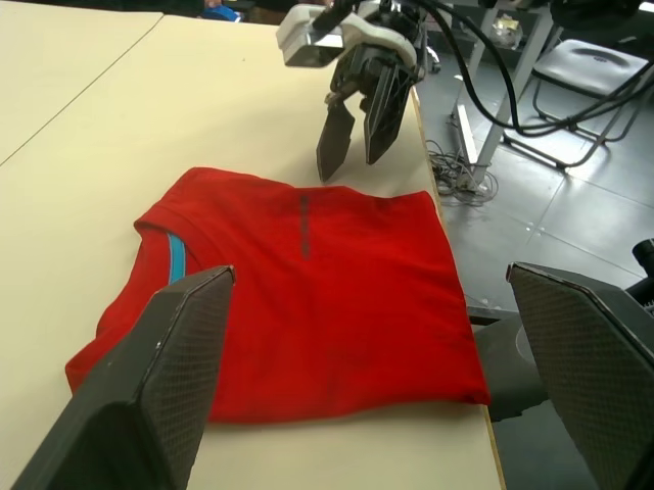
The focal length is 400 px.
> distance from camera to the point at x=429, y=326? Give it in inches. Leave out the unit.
9.4
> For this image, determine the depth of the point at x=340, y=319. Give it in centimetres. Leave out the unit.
23.6
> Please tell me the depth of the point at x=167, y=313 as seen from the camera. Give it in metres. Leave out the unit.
0.069
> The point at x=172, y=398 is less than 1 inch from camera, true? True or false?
False
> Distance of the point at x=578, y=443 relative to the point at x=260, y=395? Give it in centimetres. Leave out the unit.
15.4
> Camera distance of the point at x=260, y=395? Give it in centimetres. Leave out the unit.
20.0
